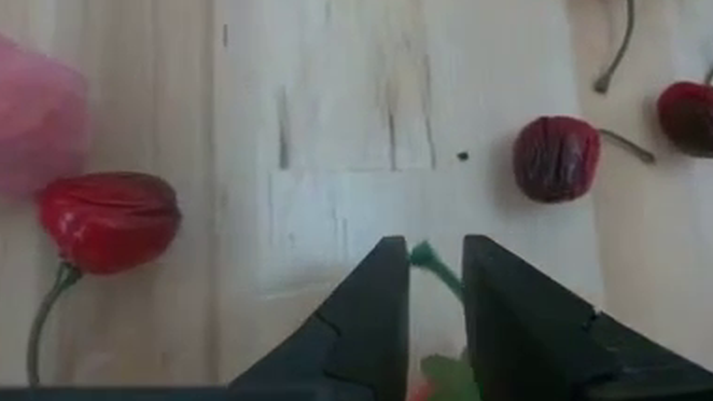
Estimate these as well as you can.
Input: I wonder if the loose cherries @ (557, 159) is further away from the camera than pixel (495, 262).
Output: Yep
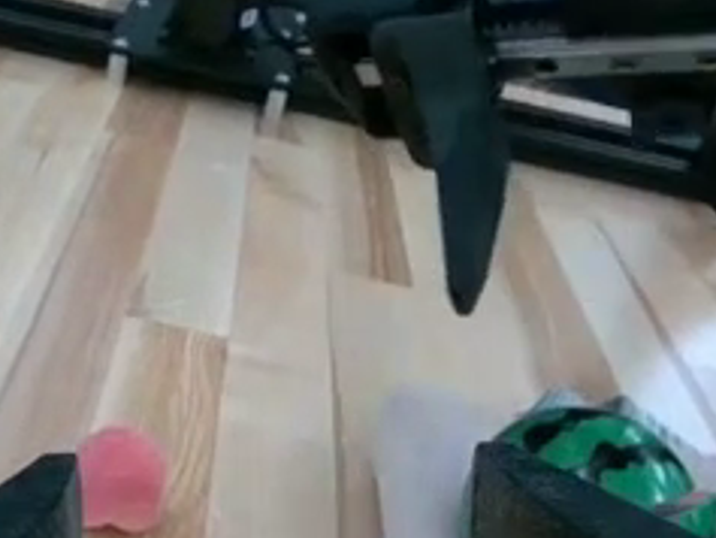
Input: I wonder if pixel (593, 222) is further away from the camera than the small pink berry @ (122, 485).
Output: Yep
